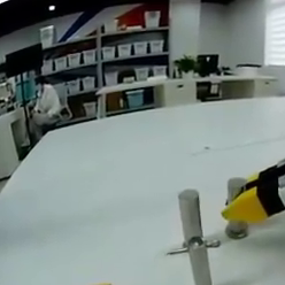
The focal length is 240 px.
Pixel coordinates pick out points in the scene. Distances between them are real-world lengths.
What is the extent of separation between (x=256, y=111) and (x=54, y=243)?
30.57 inches

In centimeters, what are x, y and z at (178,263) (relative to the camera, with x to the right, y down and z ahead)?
(2.9, 11.6, 21.4)

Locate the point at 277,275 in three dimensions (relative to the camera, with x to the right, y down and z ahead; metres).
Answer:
(0.112, 0.117, 0.166)

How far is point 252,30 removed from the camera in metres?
3.981

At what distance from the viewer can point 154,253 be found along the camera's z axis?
0.236m

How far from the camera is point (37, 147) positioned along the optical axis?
2.592ft

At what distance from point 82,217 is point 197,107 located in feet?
2.539

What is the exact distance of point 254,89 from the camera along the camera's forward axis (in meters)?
2.872

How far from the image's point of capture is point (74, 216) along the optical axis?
13.30 inches

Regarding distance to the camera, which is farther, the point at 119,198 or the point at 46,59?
the point at 46,59

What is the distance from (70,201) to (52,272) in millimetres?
156

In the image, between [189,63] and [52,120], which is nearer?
[189,63]

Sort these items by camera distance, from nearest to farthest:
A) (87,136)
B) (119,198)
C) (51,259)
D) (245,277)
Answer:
(245,277), (51,259), (119,198), (87,136)

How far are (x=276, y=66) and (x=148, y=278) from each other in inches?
150.54

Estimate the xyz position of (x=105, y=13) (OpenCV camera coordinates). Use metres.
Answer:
(-1.094, -2.854, 4.954)

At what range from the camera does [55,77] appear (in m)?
4.802

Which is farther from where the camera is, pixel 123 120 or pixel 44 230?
pixel 123 120

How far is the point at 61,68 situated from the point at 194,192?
515.3 centimetres

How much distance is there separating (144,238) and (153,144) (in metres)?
0.340

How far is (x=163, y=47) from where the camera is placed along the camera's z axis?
4826 millimetres

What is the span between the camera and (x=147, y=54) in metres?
4.803

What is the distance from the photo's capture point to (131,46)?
4.752m

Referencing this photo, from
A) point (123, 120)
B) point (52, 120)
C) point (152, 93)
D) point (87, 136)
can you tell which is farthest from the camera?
point (152, 93)
